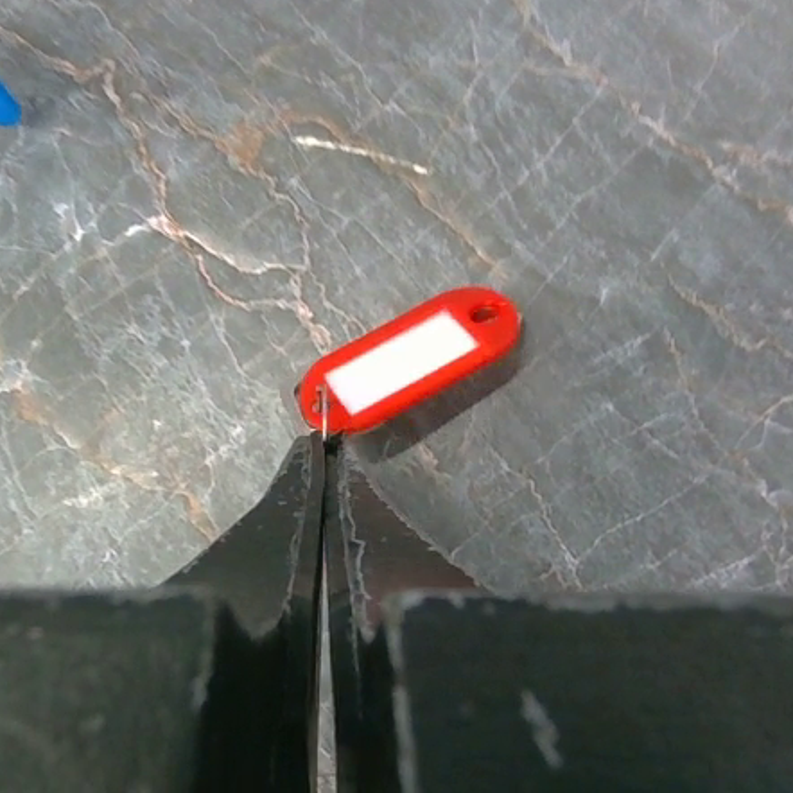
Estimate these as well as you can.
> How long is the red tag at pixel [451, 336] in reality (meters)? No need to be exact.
0.05 m
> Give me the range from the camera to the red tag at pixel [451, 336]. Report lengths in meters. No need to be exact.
0.15 m
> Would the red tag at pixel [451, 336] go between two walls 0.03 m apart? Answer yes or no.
yes
